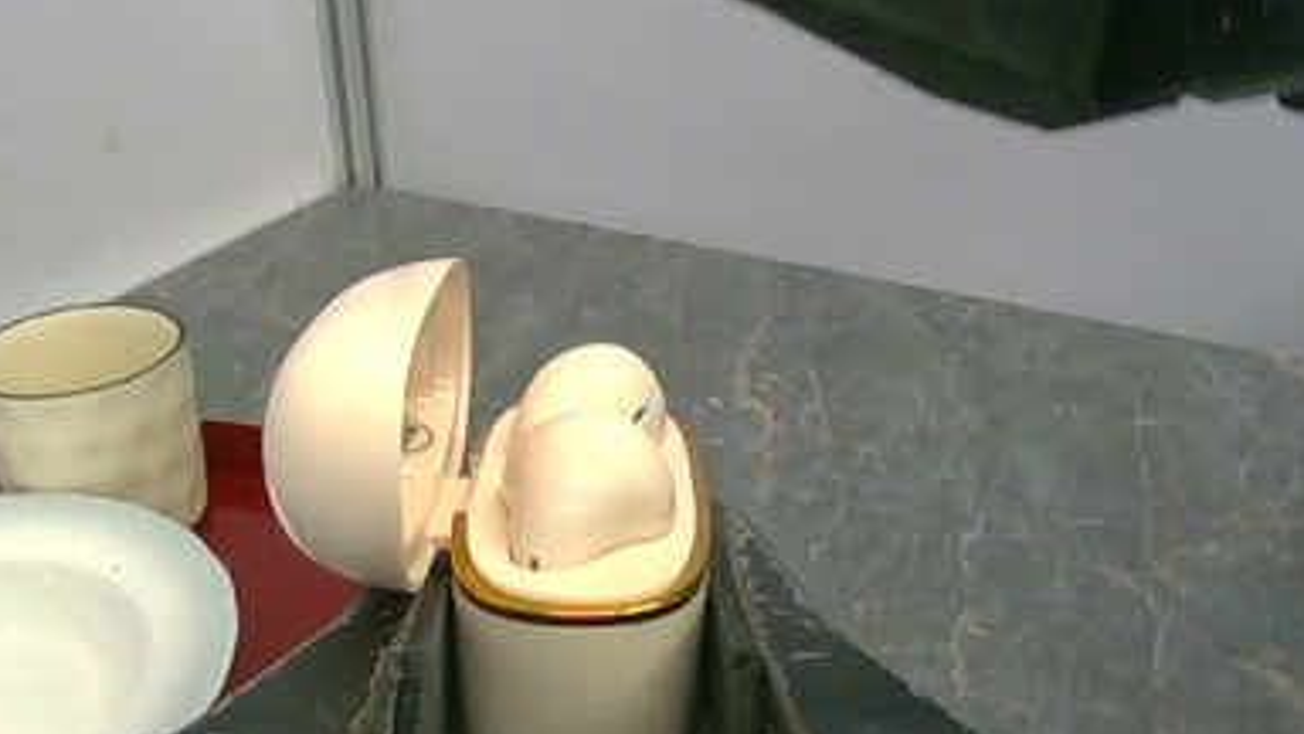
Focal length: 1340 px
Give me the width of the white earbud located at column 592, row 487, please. 1.4 centimeters
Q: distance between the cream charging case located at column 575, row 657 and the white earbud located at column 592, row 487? 1.4 centimeters
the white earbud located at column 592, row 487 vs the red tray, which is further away the red tray
